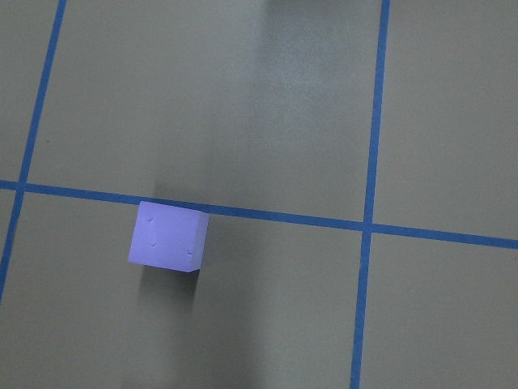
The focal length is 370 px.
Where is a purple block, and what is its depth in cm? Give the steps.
Location: (170, 232)
Edges: (163, 268), (174, 207)
Size in pixels = sqrt((174 - 163)**2 + (268 - 207)**2) = 62 px
Physical size ~ 6.0 cm
Depth = focal length * physical size / size in pixels = 370 * 6.0 / 62 = 35.8 cm
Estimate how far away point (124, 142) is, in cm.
44.5
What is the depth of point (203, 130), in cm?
44.6
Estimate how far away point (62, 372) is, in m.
0.41
